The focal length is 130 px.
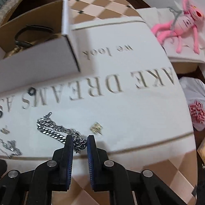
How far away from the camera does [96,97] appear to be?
0.537ft

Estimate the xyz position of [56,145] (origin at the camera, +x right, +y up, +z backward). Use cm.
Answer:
(-5.5, -5.3, -14.3)

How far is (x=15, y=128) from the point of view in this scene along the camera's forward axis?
0.500ft

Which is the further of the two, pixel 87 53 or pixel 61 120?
pixel 87 53

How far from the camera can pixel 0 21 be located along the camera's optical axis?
40.4cm

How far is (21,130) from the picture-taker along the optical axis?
151mm

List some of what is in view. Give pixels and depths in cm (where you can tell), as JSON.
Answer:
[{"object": "white printed cloth", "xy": [132, 115], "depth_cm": 15.3}, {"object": "white plastic bag", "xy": [202, 106]}, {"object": "thick silver chain", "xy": [57, 129]}, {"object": "pink plush toy", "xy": [181, 22]}]

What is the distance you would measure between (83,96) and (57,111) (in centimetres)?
4.0

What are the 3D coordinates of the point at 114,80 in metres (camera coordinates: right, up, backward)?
(0.017, 0.030, -0.172)

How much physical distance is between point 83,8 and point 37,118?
285mm

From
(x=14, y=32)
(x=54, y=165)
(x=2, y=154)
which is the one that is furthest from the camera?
(x=14, y=32)

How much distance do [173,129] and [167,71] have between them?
86mm

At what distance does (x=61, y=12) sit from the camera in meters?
0.178

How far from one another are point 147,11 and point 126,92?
29.20 inches

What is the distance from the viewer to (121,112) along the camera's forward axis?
0.509ft

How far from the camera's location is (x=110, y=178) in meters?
0.066

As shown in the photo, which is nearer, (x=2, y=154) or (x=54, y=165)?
(x=54, y=165)

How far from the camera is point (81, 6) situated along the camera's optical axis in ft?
0.848
